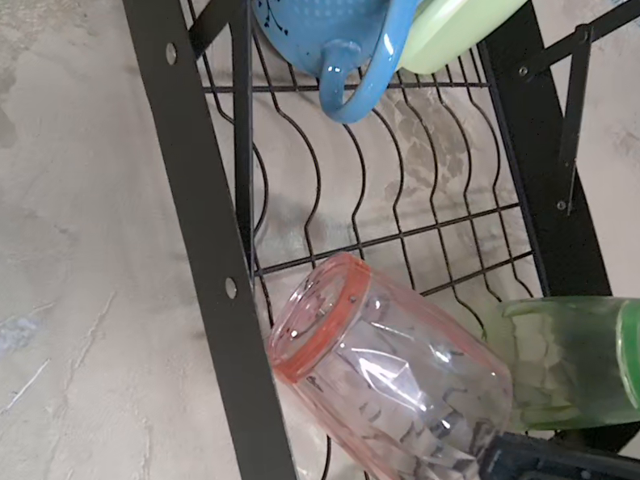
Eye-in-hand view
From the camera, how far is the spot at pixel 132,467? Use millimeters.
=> About 238mm.
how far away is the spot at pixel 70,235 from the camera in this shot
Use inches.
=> About 9.7in.
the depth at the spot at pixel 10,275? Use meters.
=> The spot at pixel 10,275 sits about 0.230m away.
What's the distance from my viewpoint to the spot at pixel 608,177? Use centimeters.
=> Approximately 55.9cm.
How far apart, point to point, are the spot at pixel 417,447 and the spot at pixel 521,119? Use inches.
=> 10.9in
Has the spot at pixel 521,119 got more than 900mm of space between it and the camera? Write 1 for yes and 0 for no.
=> 0
